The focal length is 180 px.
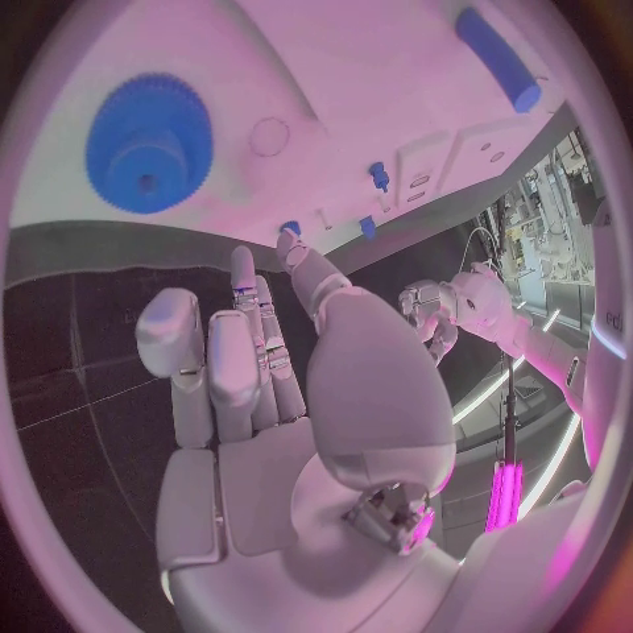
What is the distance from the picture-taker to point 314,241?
261 millimetres

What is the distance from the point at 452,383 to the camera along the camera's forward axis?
1.043m

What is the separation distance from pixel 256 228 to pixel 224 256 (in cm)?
5.5

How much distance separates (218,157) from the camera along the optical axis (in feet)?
0.249

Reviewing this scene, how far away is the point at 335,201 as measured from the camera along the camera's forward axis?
0.170 m

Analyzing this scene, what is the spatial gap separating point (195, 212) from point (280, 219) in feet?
0.272

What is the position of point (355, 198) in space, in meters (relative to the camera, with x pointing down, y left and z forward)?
(-0.103, -0.049, 0.176)

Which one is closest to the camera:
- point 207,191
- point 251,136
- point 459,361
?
point 251,136

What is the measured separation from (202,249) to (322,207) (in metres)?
0.129

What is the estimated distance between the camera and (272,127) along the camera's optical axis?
0.240ft

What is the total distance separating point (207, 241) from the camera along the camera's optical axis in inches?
5.84

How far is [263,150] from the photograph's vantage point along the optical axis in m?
0.086

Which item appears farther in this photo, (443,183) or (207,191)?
(443,183)

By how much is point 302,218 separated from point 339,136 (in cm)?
9.3

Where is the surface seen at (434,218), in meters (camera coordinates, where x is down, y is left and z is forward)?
(-0.182, -0.287, 0.331)

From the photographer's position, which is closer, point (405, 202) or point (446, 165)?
point (446, 165)

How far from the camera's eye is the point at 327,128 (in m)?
0.084

